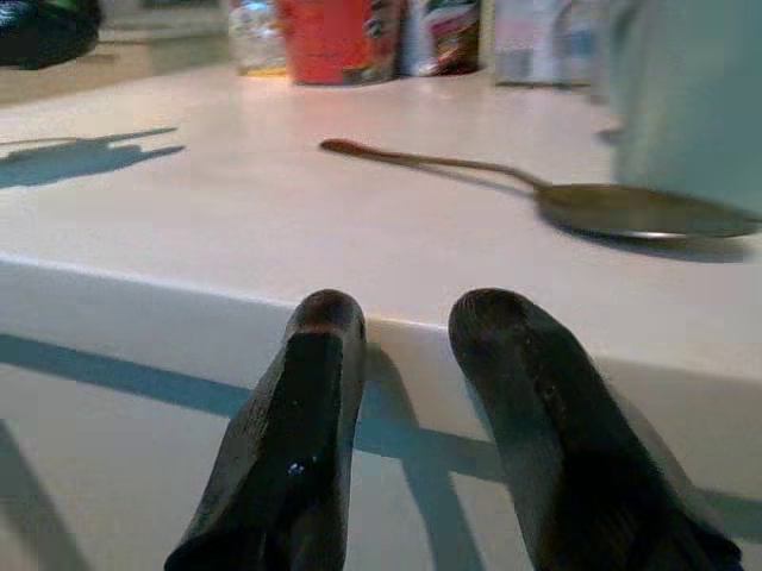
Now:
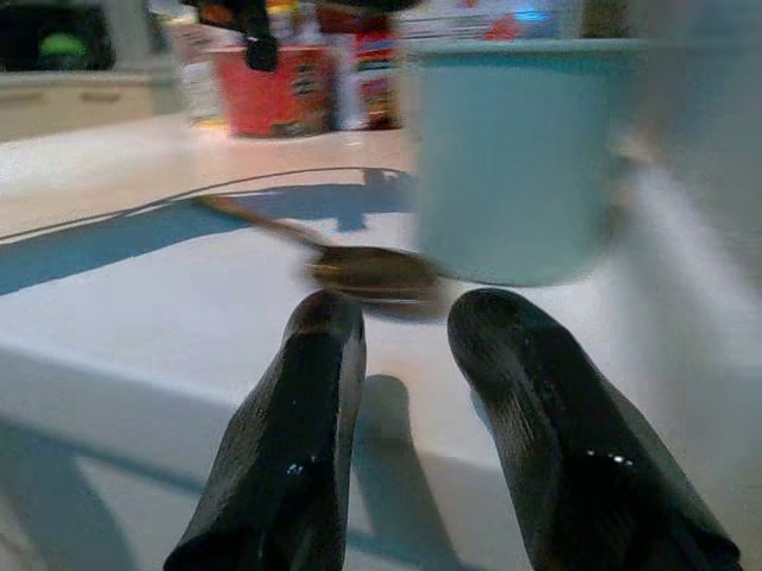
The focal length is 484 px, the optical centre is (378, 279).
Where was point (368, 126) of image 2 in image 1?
[439, 71]
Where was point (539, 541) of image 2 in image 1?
on the gripper
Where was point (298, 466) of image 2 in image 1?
on the gripper
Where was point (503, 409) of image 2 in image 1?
on the gripper
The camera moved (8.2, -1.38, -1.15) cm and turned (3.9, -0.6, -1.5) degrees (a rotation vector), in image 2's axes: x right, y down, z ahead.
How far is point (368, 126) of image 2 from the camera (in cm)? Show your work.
Same point in image 1: (439, 71)
Lens distortion: small
Corrected for the turn = (439, 71) rotated by (-3.9, 0.6, 1.5) degrees = (447, 110)
Parallax in x = 447 - 368 = 79 px
Pixels from centre = 447 - 378 = 69 px
Depth = (focal length × move right - pixels from centre × move ahead) / parallax = (484 × 8.2 - 69 × (-1.15)) / 79 = (3968.8 - (-79.35)) / 79 = 4048.15 / 79 = 51.2 cm
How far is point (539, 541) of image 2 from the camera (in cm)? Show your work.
Same point in image 1: it moves with the camera, so can't triangulate
Depth ≈ 6.7 cm
